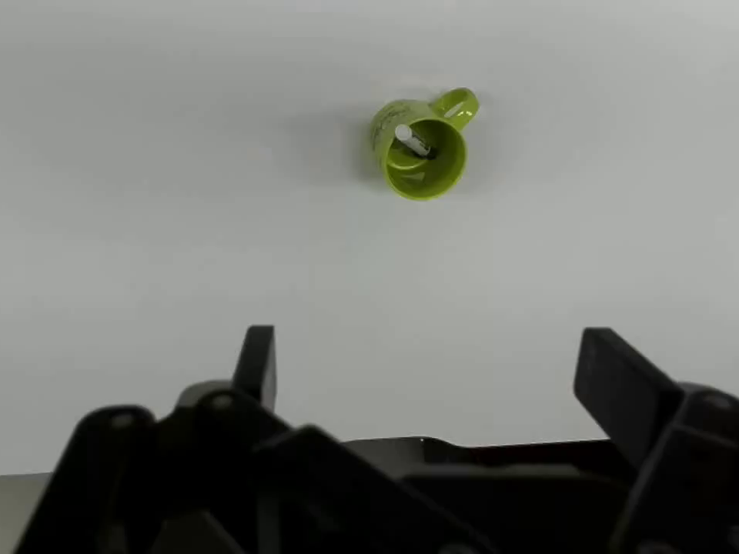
The depth of the marker at 415,143 is 561 mm.
A straight line from the cup at 446,174 to the marker at 415,143 would be 58 mm long.
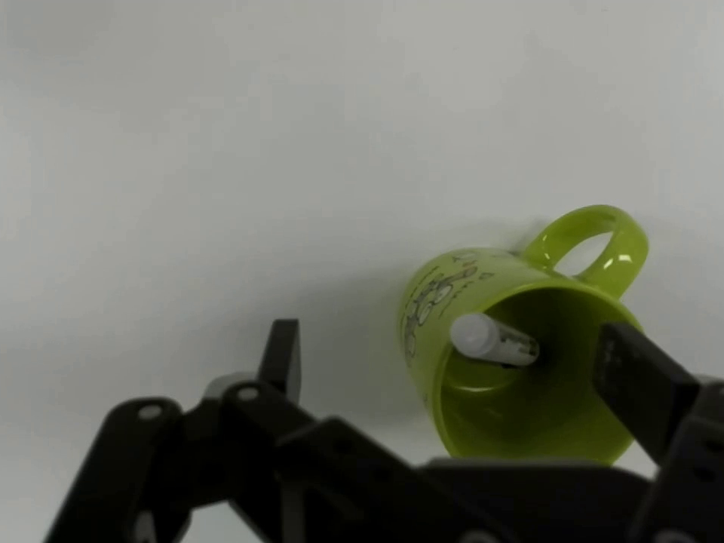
The depth of the marker at 497,342 is 185 mm.
A straight line from the point at 247,220 to the marker at 497,342 would be 151 mm long.
